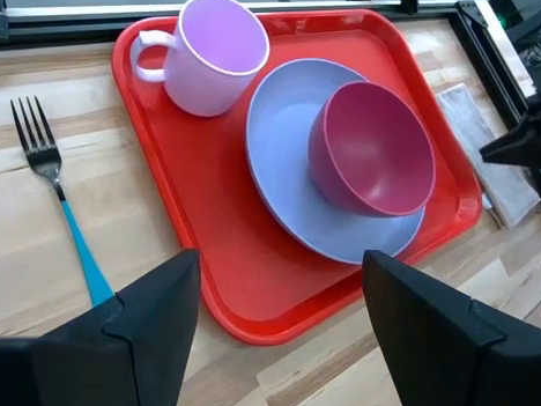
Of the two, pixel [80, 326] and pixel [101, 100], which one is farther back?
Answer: pixel [101, 100]
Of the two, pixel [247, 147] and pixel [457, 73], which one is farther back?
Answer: pixel [457, 73]
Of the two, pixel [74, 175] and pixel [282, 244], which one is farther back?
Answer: pixel [282, 244]
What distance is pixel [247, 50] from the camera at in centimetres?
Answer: 36.6 cm
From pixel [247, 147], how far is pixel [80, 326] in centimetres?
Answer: 31.9 cm
